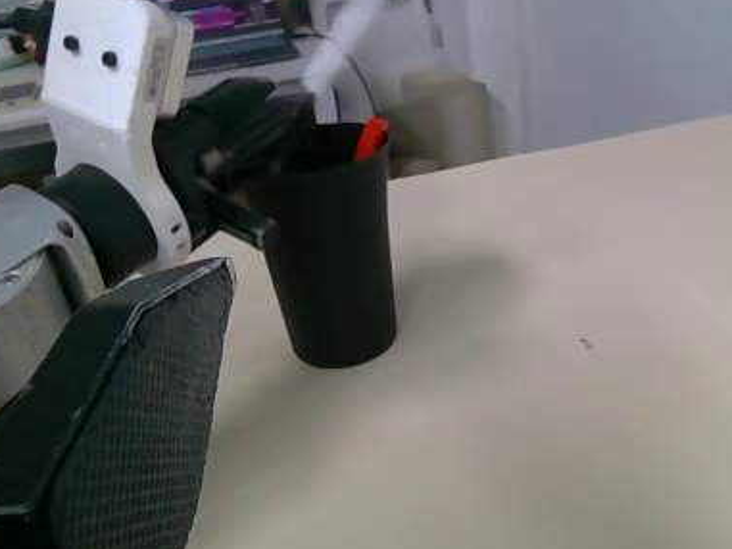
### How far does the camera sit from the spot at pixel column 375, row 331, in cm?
40.3

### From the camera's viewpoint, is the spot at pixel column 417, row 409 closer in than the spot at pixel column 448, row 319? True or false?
true

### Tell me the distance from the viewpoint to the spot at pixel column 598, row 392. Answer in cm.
35.4

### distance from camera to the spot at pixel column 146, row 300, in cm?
7.9

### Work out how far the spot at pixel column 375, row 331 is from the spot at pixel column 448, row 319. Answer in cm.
5.2

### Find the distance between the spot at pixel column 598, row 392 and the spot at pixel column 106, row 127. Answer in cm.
24.3

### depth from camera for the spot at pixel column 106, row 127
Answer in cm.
27.8

